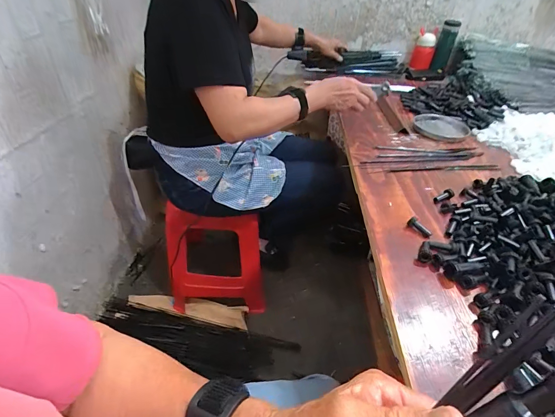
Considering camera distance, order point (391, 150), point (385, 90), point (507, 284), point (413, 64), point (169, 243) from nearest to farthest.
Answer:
point (507, 284), point (391, 150), point (385, 90), point (169, 243), point (413, 64)

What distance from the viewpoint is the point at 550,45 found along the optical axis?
1139 millimetres

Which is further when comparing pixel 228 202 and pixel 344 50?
pixel 344 50

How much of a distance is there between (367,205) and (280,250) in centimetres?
68.0

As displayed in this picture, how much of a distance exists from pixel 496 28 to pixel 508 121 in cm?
60.8

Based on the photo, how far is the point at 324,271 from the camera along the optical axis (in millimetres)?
1389

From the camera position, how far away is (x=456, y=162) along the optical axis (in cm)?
65.6

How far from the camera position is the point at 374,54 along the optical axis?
118.2 cm

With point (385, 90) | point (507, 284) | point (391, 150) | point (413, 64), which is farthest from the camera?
point (413, 64)

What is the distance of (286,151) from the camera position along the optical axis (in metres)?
1.031

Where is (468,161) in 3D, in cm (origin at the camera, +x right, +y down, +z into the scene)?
(40.8, -10.0, 66.2)

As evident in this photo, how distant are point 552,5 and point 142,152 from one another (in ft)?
4.685

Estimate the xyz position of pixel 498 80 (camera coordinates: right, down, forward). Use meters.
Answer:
(0.702, -0.406, 0.982)

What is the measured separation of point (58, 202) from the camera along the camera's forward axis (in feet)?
2.919

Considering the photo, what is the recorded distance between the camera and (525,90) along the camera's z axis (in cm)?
95.2

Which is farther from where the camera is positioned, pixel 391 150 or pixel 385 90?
pixel 385 90

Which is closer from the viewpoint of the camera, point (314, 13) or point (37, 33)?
point (37, 33)

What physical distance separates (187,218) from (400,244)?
66.0 centimetres

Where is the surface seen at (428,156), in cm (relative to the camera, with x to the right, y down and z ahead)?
(33.0, -11.4, 67.5)

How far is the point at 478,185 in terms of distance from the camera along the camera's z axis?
22.97 inches

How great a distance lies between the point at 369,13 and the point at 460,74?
0.399 metres

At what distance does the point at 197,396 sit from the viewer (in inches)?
9.06

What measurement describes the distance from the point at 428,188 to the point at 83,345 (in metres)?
0.570
